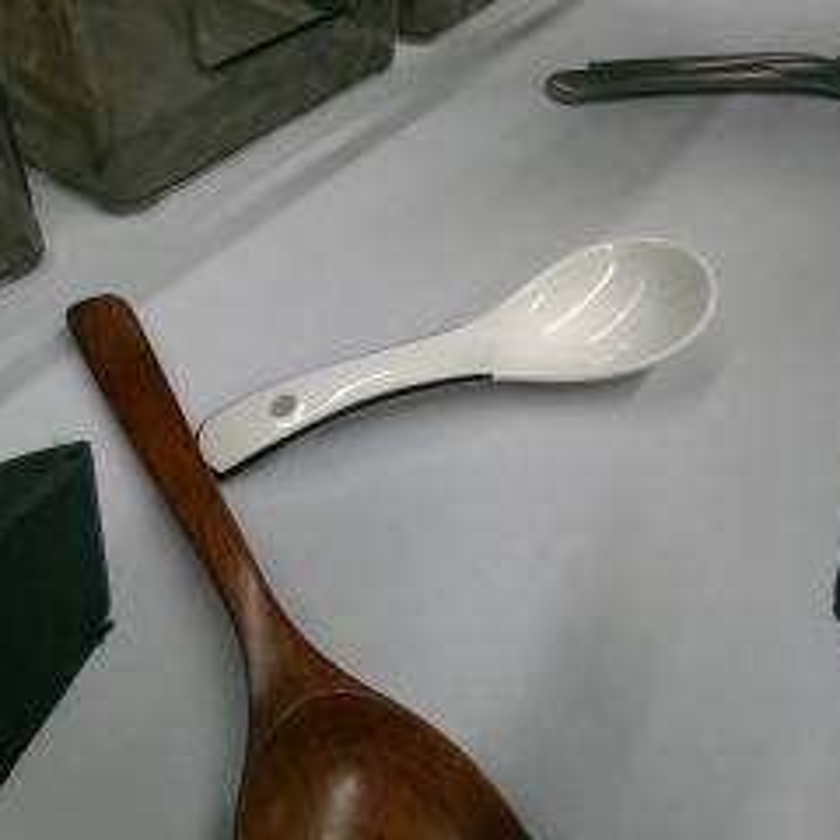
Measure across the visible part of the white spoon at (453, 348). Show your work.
True size ≈ 12.4 cm
Edges: (226, 406), (712, 284)
Size in pixels = √((712 − 226)² + (406 − 284)²) = 501 px
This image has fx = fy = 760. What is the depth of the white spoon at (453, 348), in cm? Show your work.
Distance = focal length × true size ÷ size in pixels = 760 × 12.4 ÷ 501 = 18.8 cm
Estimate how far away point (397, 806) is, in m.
0.114
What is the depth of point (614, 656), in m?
0.147
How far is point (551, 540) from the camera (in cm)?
16.3
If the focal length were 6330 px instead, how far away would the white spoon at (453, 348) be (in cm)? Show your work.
Distance = focal length × true size ÷ size in pixels = 6330 × 12.4 ÷ 501 = 156.7 cm
